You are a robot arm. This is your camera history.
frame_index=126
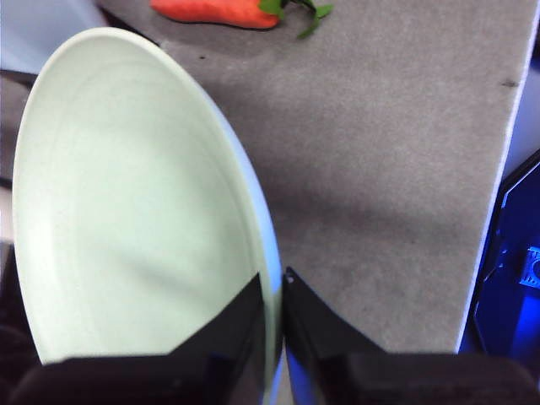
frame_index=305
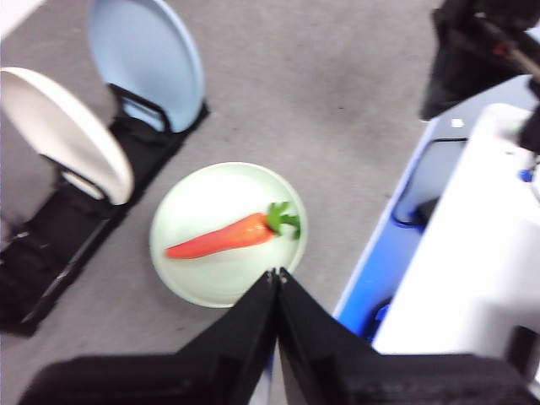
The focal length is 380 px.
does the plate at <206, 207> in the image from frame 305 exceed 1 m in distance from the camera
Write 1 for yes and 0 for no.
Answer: 0
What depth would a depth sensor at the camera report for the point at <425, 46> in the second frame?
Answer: Measured from the camera, the point at <425, 46> in the second frame is 0.621 m away.
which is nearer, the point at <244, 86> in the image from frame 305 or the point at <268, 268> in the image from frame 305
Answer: Between the point at <244, 86> in the image from frame 305 and the point at <268, 268> in the image from frame 305, the lens is nearest to the point at <268, 268> in the image from frame 305.
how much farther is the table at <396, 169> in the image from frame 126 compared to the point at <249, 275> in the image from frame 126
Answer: The camera's distance to the table at <396, 169> in the image from frame 126 is greater than its distance to the point at <249, 275> in the image from frame 126 by 0.121 m.
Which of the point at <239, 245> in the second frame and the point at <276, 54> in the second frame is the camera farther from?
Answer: Comparing the point at <276, 54> in the second frame and the point at <239, 245> in the second frame, the more distant object is the point at <276, 54> in the second frame.
